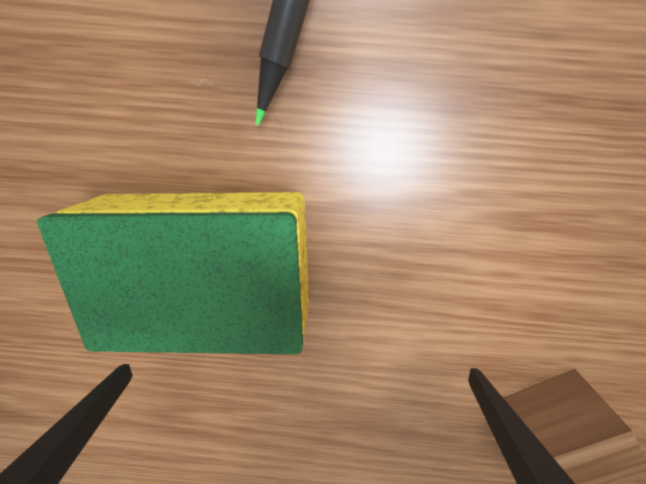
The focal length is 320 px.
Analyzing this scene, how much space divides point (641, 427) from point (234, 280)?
232 millimetres

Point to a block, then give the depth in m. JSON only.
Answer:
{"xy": [580, 430], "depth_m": 0.138}

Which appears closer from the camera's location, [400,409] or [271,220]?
[271,220]

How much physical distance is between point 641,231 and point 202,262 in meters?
0.175

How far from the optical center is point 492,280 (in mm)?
143

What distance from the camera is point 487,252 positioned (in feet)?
0.452

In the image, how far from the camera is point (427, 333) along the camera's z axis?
0.510 feet

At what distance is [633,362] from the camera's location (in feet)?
0.514

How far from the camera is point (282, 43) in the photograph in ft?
0.333

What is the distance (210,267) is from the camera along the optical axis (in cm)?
10.8

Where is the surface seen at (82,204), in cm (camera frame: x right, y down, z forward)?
(-9.0, -1.4, 11.8)

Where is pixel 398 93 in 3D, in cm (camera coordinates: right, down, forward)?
(2.8, -5.4, 11.5)

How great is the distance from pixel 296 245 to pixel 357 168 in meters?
0.044

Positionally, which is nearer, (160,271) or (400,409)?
(160,271)

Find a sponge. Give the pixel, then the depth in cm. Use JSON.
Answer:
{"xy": [184, 272], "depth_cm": 10.9}

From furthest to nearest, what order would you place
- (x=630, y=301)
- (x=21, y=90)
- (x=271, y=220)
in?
(x=630, y=301)
(x=21, y=90)
(x=271, y=220)

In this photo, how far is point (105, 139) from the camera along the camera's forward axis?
0.414 ft

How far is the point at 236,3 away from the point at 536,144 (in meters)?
0.119

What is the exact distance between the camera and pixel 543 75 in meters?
0.111
